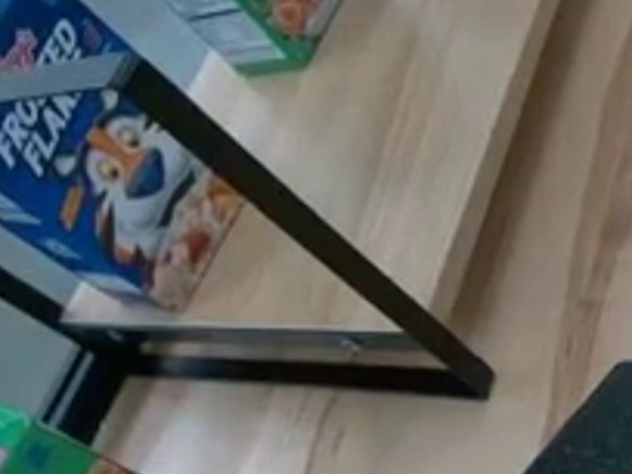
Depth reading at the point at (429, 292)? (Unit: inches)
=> 13.5 in from the camera.
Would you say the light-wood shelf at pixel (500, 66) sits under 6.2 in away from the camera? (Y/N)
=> N
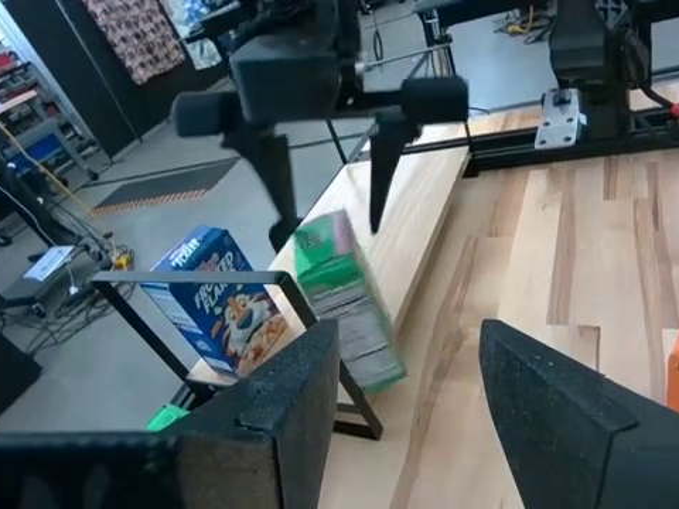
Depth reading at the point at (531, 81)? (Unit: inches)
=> 114.8 in from the camera.
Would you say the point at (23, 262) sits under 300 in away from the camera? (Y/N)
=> Y
